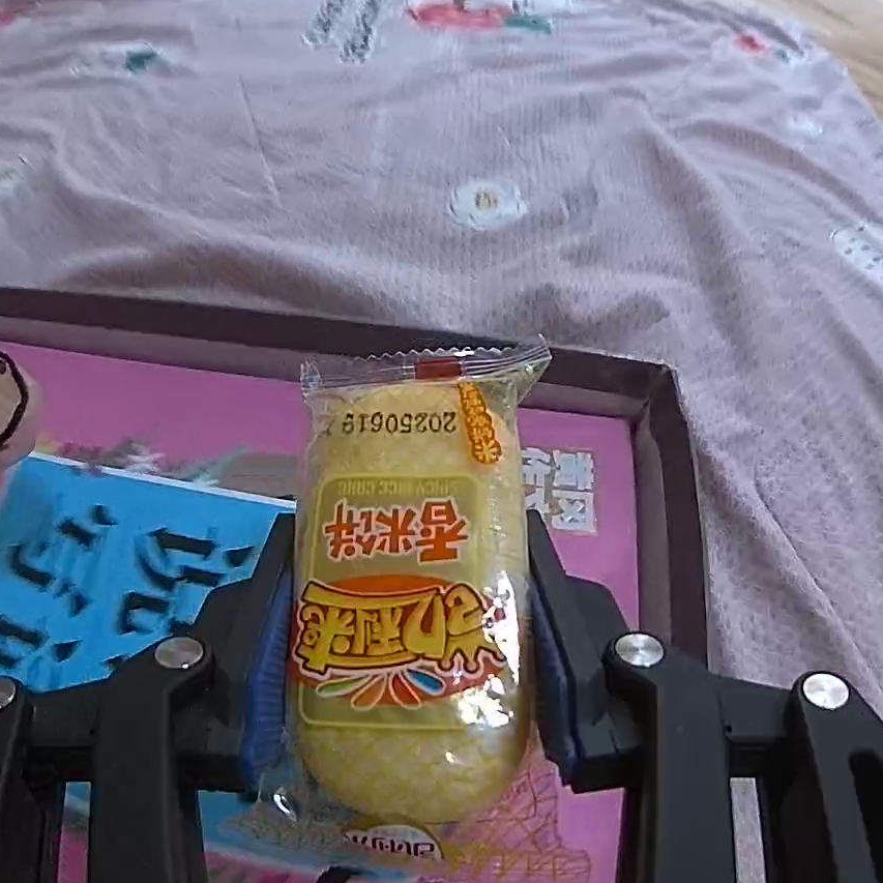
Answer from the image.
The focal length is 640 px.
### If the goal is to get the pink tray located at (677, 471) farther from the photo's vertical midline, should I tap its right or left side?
left

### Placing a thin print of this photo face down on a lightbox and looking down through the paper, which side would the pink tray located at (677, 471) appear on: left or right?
left

